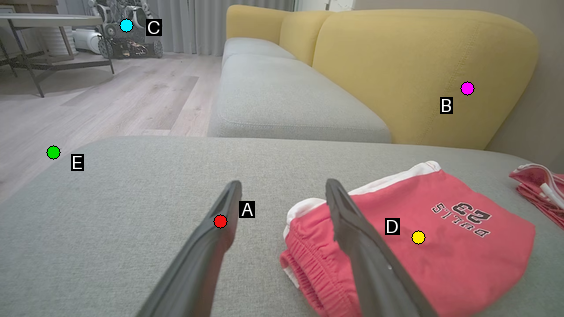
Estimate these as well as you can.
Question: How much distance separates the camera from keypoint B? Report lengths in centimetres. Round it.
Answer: 55 cm

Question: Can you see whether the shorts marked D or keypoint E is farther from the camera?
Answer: Keypoint E

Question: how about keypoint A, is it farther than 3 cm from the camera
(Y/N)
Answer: Y

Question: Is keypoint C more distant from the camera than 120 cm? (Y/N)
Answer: Y

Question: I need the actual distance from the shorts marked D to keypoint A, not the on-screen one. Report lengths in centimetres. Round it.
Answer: 21 cm

